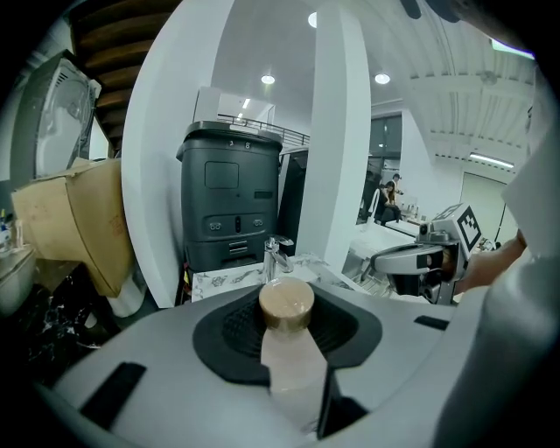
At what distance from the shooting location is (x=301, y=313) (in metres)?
0.069

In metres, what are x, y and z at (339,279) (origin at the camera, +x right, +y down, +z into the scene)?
(0.195, 0.193, 0.401)

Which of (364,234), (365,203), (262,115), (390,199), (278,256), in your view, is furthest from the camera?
(262,115)

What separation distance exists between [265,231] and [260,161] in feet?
1.314

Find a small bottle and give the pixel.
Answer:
[292,363]

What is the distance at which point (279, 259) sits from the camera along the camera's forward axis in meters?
0.317

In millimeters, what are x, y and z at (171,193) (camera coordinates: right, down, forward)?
(-743, -191, 733)

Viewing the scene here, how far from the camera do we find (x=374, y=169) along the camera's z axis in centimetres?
442.8

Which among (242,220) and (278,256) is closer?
(278,256)

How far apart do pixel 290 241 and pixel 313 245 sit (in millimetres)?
414

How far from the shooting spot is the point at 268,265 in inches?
14.96

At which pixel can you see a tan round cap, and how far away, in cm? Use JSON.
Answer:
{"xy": [287, 302], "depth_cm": 7.5}

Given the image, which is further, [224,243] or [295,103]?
[295,103]

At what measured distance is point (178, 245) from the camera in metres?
0.849

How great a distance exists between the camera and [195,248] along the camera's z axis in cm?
62.2

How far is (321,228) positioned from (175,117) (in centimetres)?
115.6

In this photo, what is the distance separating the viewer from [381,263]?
153 mm

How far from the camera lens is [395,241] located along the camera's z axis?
0.820m

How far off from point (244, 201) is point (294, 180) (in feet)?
1.560
